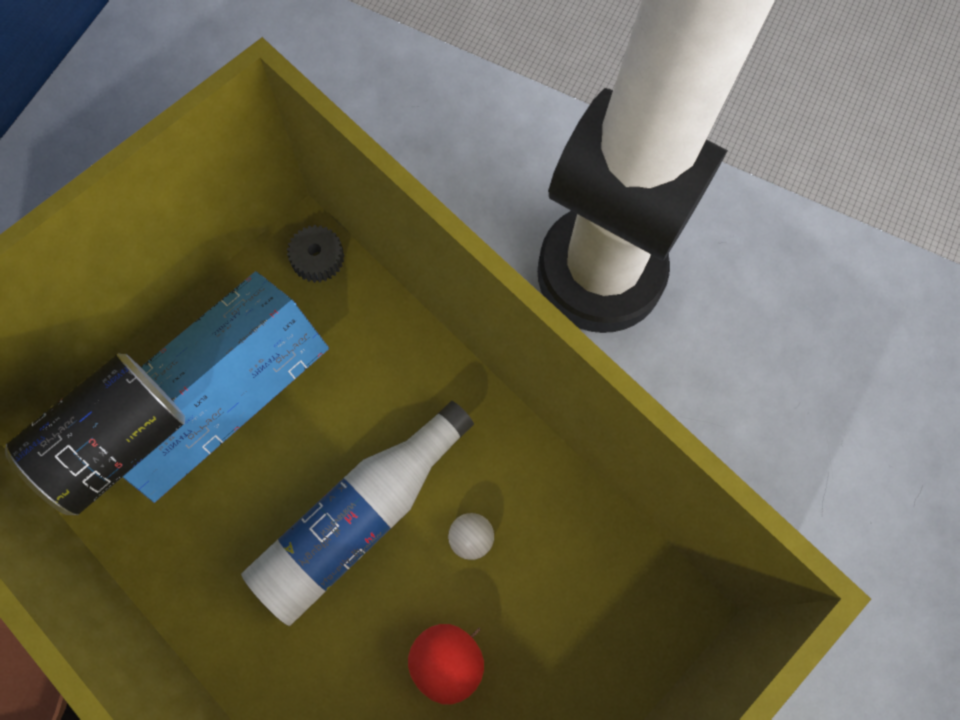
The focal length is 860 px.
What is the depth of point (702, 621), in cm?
75.4
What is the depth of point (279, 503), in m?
0.781
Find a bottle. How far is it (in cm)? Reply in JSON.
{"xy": [350, 519], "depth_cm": 71.8}
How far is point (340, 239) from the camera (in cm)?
86.3
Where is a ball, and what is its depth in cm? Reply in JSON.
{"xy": [471, 536], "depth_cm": 73.5}
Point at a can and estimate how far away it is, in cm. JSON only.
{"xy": [94, 436], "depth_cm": 62.9}
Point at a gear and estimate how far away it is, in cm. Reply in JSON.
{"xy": [312, 245], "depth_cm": 84.3}
